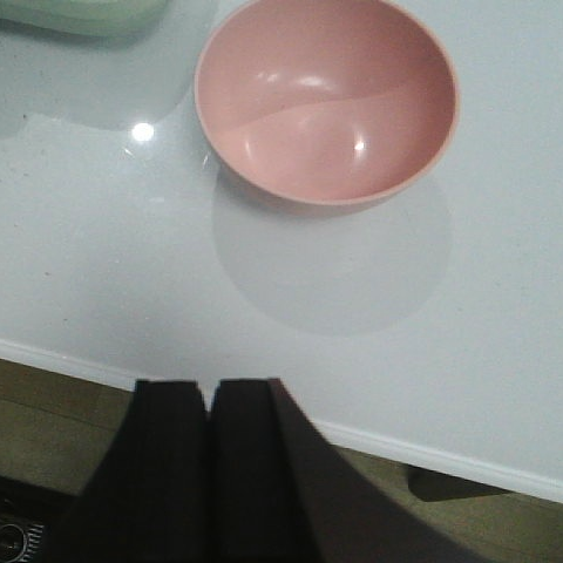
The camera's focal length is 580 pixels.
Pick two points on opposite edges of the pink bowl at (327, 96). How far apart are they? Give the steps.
Actual size ≈ 13.7 cm
Edges: (196, 102), (456, 102)
Size in the image = 456 − 196 = 260 px
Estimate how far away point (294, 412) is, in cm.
9.4
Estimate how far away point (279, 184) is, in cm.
32.8
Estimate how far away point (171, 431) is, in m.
0.089
